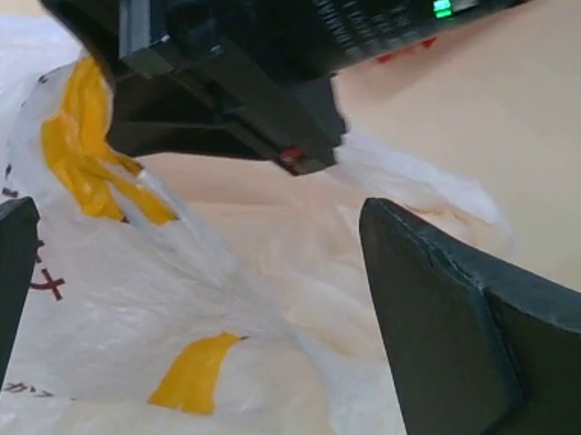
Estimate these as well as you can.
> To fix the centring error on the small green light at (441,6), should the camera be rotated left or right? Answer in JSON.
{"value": "right"}
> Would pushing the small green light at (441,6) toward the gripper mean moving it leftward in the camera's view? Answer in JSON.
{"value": "yes"}
